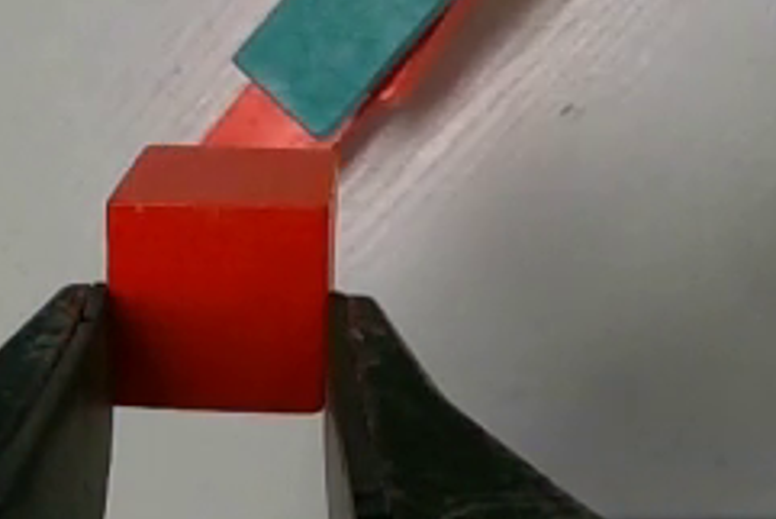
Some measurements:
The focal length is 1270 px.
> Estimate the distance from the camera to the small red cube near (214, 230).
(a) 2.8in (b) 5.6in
b
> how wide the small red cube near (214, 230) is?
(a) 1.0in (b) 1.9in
a
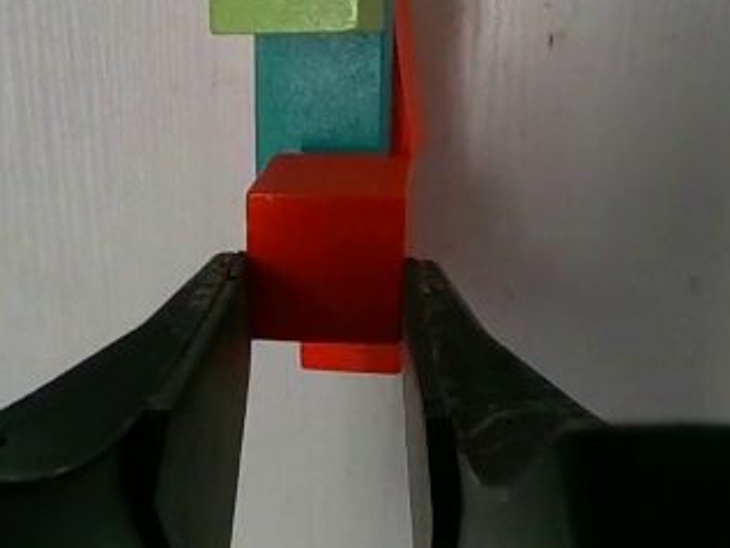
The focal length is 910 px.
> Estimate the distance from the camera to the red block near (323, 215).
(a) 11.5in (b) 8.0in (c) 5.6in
c
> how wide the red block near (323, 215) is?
1.0in
